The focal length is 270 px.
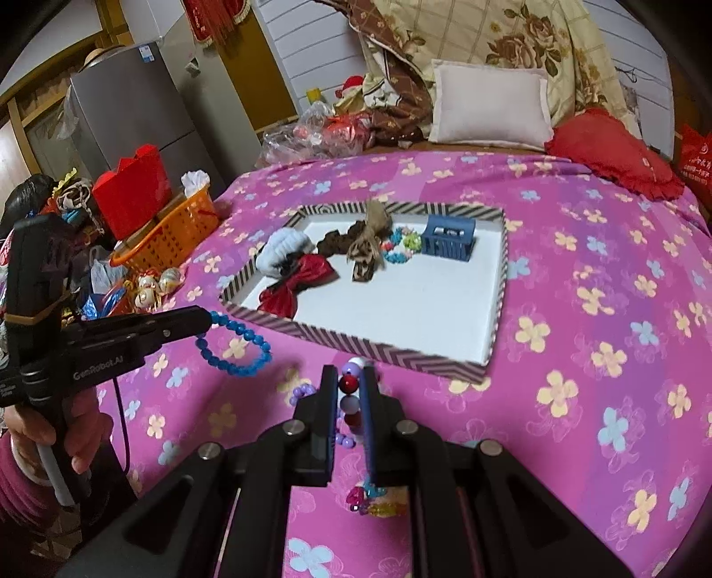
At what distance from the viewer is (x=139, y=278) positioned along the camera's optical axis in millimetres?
480

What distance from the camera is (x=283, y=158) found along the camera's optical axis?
839 millimetres

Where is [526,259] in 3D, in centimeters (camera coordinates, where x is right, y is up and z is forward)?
(21.7, 5.3, 26.9)

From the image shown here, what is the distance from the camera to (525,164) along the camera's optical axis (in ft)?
1.215

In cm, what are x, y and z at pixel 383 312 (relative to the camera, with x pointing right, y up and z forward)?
(4.2, -0.8, 28.3)

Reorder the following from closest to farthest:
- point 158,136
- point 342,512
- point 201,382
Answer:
point 342,512 → point 201,382 → point 158,136

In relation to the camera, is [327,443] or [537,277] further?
[537,277]

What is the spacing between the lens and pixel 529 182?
374 millimetres

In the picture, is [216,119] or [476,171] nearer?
[476,171]

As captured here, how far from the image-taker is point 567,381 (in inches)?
6.55

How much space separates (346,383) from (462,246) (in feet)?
0.761

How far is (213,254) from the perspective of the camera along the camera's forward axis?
536mm

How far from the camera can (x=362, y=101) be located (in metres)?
0.822

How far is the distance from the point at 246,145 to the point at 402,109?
1.088 metres

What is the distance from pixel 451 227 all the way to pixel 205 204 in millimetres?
582

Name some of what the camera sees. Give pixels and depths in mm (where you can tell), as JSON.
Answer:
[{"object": "small bead bracelet", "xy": [403, 247]}, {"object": "orange basket", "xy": [174, 231], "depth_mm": 545}, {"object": "multicoloured bead bracelet", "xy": [349, 394]}]

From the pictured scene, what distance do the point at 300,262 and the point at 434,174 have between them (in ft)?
1.084

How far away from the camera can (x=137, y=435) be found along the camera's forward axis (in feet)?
0.853
